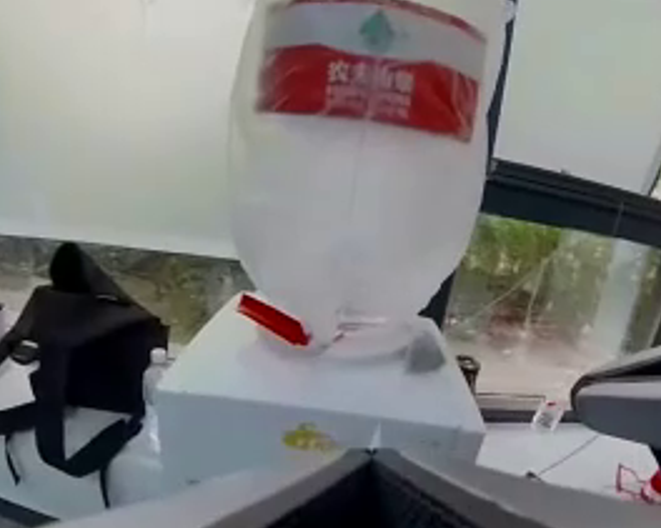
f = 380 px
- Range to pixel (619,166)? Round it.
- 100 centimetres or so.
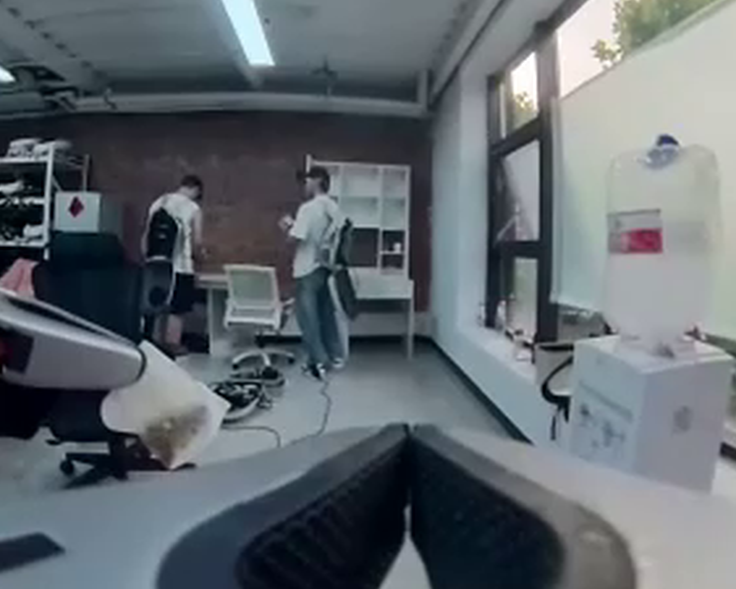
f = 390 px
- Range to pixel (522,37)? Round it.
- 232 centimetres or so.
